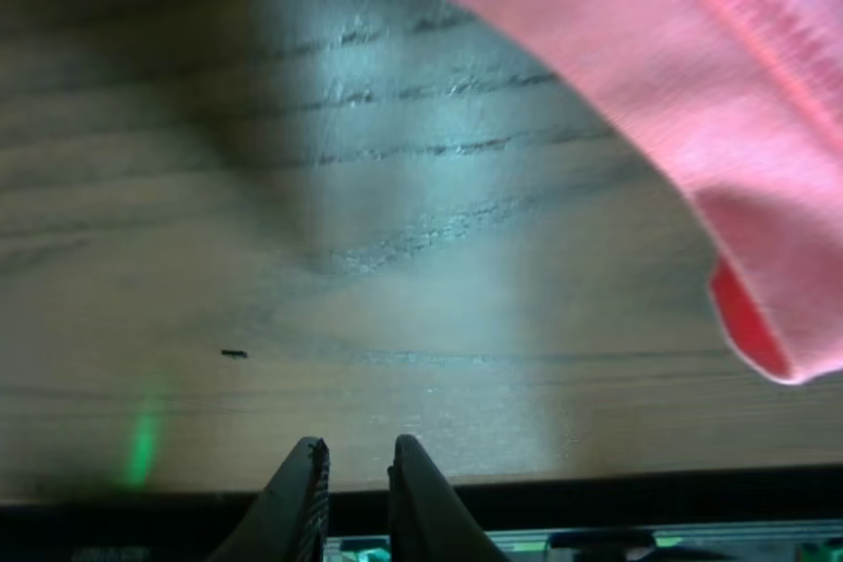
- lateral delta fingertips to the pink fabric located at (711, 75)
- right 4.6 cm
